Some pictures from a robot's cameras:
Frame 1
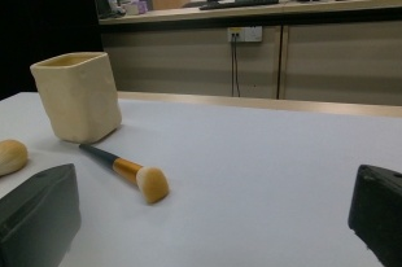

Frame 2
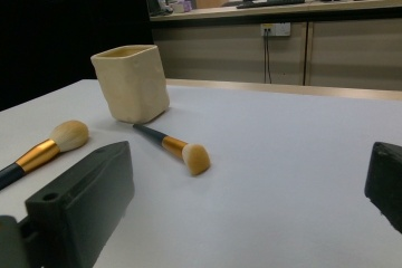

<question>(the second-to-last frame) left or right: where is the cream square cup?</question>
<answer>left</answer>
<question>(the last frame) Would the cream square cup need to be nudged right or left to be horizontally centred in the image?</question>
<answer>right</answer>
